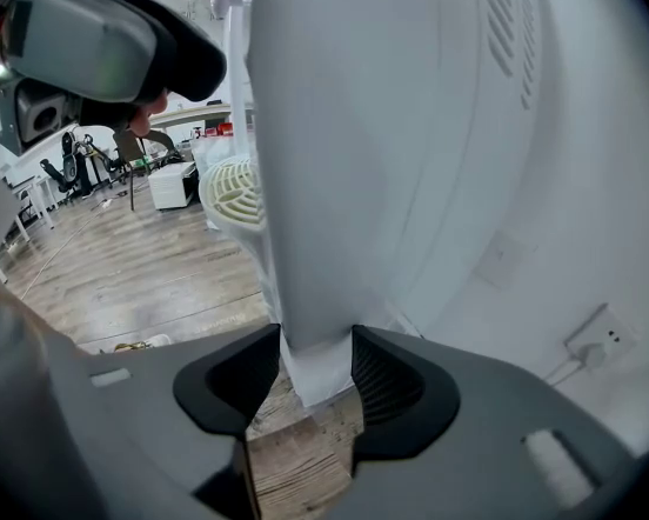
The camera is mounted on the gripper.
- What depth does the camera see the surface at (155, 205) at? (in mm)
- About 909 mm from the camera.
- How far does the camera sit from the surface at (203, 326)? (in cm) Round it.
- Roughly 46 cm from the viewpoint.
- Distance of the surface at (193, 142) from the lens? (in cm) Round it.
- Close to 77 cm.
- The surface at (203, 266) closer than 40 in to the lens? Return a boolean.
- True
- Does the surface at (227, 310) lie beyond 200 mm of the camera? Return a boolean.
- True
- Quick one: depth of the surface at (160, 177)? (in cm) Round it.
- It's roughly 82 cm from the lens.
